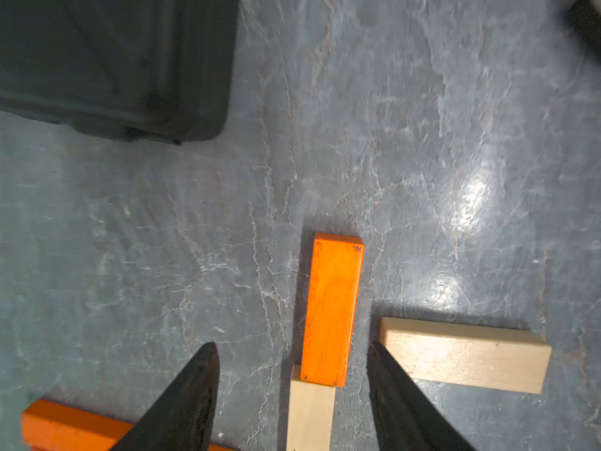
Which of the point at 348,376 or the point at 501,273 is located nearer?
the point at 501,273

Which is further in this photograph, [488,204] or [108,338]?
[108,338]

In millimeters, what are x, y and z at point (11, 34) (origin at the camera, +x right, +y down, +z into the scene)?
(-110, -68, 91)

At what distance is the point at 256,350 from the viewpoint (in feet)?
0.599

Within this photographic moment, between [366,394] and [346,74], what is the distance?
0.638ft

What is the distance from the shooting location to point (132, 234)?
174 millimetres

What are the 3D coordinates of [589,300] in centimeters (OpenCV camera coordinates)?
(16.9, 4.1, 15.3)

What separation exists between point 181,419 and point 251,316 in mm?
112

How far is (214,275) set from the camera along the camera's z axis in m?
0.174

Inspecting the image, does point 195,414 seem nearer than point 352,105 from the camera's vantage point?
Yes

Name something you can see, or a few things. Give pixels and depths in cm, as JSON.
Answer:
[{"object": "orange block", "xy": [332, 308], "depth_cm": 15.5}]

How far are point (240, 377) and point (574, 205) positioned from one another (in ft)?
0.762

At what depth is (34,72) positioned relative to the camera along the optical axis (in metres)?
0.093

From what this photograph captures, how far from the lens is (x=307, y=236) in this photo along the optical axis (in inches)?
6.37

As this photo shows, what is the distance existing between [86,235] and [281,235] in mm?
142

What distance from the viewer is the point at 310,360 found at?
0.164 metres

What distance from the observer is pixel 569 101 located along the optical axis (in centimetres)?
13.3

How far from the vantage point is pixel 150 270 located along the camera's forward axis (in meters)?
0.178
